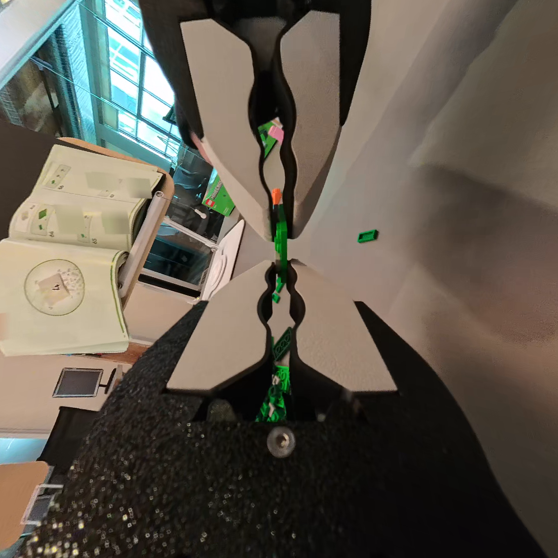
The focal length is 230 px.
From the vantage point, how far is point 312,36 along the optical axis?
96 millimetres

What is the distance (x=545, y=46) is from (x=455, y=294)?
0.470 ft

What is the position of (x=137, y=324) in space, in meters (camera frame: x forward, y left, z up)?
(3.378, 2.049, -0.656)

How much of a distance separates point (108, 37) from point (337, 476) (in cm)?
588.3

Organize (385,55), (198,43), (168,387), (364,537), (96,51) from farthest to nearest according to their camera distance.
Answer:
(96,51)
(385,55)
(198,43)
(168,387)
(364,537)

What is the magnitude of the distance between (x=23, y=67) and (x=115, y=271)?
4.96m

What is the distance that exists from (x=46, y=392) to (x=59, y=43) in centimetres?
443.7

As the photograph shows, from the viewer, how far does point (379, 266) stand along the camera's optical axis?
16.9cm

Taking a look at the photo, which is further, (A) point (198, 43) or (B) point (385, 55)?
(B) point (385, 55)

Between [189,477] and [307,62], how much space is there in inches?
5.61

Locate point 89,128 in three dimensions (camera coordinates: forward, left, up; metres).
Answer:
(4.606, 3.720, 2.970)

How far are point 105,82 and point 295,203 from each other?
623.5 cm

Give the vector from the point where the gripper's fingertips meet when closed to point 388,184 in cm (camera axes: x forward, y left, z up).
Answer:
(4.6, -8.8, 6.8)

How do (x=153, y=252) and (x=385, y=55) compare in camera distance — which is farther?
(x=153, y=252)

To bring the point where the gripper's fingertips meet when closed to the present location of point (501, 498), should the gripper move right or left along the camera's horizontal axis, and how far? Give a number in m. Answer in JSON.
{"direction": "right", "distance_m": 0.043}

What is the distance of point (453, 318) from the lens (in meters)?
0.12

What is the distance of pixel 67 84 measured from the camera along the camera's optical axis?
3628 mm

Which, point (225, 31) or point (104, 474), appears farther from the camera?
point (225, 31)

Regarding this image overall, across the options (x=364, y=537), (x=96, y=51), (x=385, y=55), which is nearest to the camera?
(x=364, y=537)

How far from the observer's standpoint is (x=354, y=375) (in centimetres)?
6.7

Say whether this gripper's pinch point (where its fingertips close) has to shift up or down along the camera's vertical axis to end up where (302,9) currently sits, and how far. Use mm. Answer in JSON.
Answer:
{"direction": "up", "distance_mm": 102}

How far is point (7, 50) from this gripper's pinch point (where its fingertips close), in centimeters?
369.0

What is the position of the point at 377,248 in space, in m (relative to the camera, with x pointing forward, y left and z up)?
(0.175, -0.074, 0.023)

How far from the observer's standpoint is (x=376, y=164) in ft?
0.68

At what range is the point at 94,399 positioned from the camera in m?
2.93

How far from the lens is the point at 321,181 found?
11.4cm

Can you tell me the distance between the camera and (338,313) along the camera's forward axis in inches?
3.52
